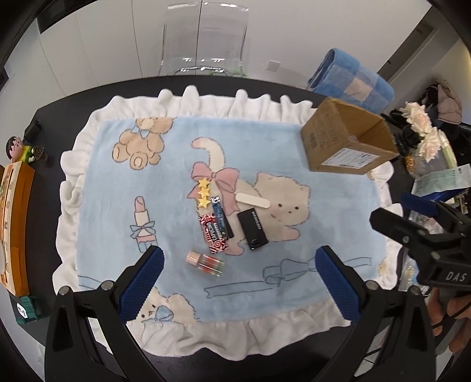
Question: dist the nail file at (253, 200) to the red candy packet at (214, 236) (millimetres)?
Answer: 85 mm

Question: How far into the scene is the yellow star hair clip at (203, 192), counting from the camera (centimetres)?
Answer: 27.9 cm

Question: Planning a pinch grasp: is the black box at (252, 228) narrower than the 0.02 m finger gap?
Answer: no

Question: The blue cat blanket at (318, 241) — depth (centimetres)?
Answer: 29.7 cm

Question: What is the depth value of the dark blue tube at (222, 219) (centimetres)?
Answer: 27.3 cm

